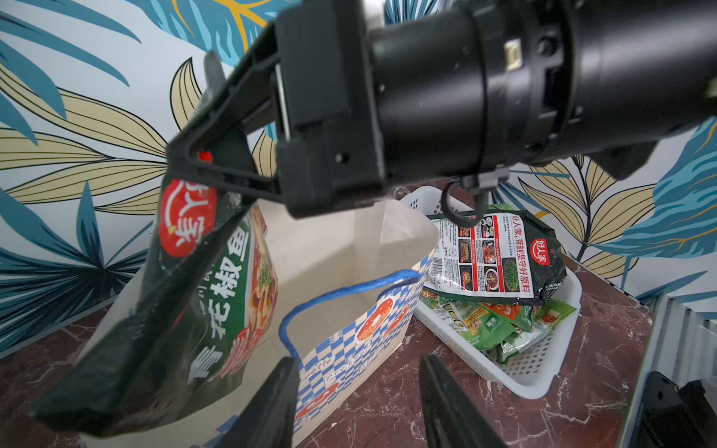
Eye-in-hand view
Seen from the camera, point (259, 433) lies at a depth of 6.1 centimeters.
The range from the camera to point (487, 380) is 43.2 centimeters.
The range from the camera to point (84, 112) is 34.0 centimeters.
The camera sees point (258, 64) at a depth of 9.1 centimeters.
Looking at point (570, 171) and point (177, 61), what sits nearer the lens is point (177, 61).
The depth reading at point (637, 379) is 45.1 centimeters.
